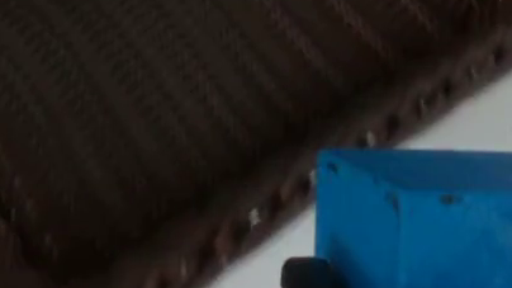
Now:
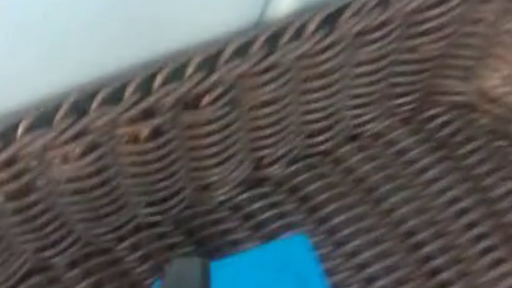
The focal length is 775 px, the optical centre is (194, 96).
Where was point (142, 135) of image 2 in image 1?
out of view
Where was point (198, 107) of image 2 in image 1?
out of view
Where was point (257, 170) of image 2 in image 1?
out of view
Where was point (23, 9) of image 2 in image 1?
out of view
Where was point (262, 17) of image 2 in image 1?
out of view
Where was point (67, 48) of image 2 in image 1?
out of view
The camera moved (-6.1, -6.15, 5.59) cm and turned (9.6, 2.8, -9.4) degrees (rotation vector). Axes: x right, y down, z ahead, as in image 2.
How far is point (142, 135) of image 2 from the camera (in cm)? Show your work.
In image 1: out of view, so can't triangulate
Depth ≈ 25.8 cm
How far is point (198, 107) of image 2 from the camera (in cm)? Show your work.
In image 1: out of view, so can't triangulate
Depth ≈ 26.3 cm
